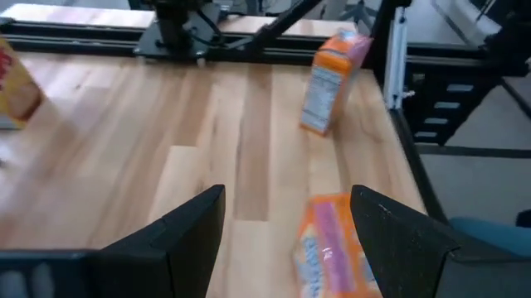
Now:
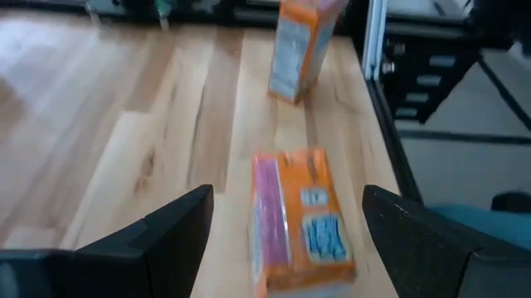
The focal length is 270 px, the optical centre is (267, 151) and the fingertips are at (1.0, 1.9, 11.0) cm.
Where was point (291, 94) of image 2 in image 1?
[322, 127]
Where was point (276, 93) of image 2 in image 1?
[307, 126]
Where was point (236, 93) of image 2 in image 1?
[271, 125]
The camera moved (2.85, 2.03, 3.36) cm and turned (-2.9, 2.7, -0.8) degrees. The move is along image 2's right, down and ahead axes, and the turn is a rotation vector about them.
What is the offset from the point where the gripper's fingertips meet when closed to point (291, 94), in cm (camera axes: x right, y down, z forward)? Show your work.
Match in image 1: (322, 127)
Lens distortion: small
Without the rotation = (322, 127) rotated by (2.9, -2.7, 0.8) degrees = (310, 114)
Disparity in y = 114 - 94 = 20 px
Pixels from centre = 114 - 151 = -37 px
Depth = (focal length · move down - pixels from centre · move ahead) / disparity = (270 · 2.03 - (-37) · 3.36) / 20 = (548.1 - (-124.32)) / 20 = 672.42 / 20 = 33.6 cm
Right of the camera = (x - centre x) · depth / focal length = (291 - 267) · 33.6 / 270 = 3.0 cm
Down from the camera = (y - centre y) · depth / focal length = (94 - 151) · 33.6 / 270 = -7.1 cm
From the fingertips = (right, down, depth) - fingertips = (3.0, -7.1, 33.6) - (1.0, 1.9, 11.0) = (2.0, -9.0, 22.6) cm
Between the fingers? no
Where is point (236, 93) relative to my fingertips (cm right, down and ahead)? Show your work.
Match in image 1: (271, 125)
Lens distortion: small
Without the rotation = (271, 125) rotated by (2.9, -2.7, 0.8) degrees = (259, 111)
Disparity in x = 259 - 236 = 23 px
Pixels from centre = 259 - 267 = -8 px
Depth = (focal length · move right - pixels from centre · move ahead) / disparity = (270 · 2.85 - (-8) · 3.36) / 23 = (769.5 - (-26.88)) / 23 = 796.38 / 23 = 34.6 cm
Right of the camera = (x - centre x) · depth / focal length = (236 - 267) · 34.6 / 270 = -4.0 cm
Down from the camera = (y - centre y) · depth / focal length = (93 - 151) · 34.6 / 270 = -7.4 cm
From the fingertips = (right, down, depth) - fingertips = (-4.0, -7.4, 34.6) - (1.0, 1.9, 11.0) = (-5.0, -9.3, 23.6) cm
Between the fingers? no
